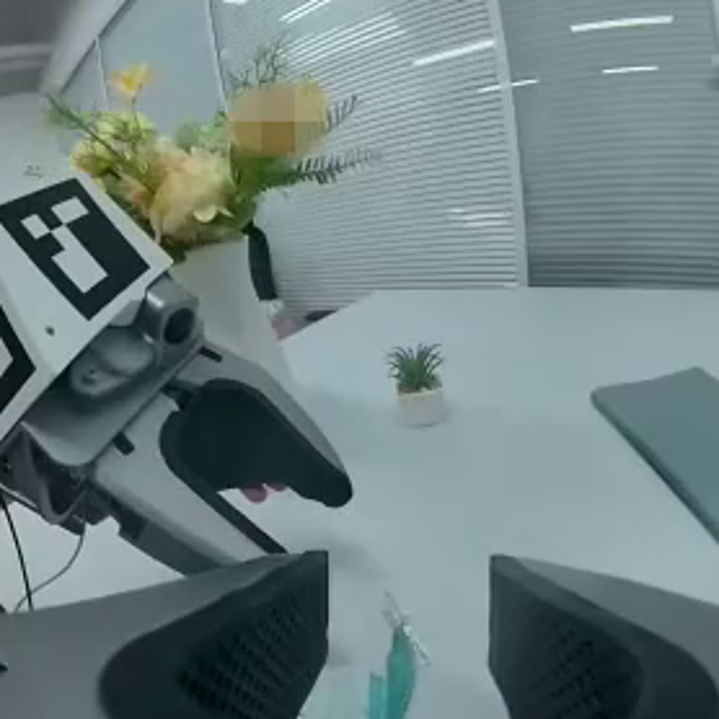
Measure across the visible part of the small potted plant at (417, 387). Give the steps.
Physical size ≈ 8.4 cm
Edge pixels: (414, 348), (420, 425)
Apparent size = √((420 - 414)² + (425 - 348)²) = 77 px
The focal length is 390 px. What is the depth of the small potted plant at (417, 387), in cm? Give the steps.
Distance from the camera = focal length · physical size / apparent size = 390 · 8.4 / 77 = 42.5 cm
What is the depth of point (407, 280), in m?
1.248
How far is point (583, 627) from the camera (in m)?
0.069
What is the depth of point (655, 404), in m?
0.371
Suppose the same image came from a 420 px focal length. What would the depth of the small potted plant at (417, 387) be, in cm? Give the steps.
Distance from the camera = focal length · physical size / apparent size = 420 · 8.4 / 77 = 45.8 cm
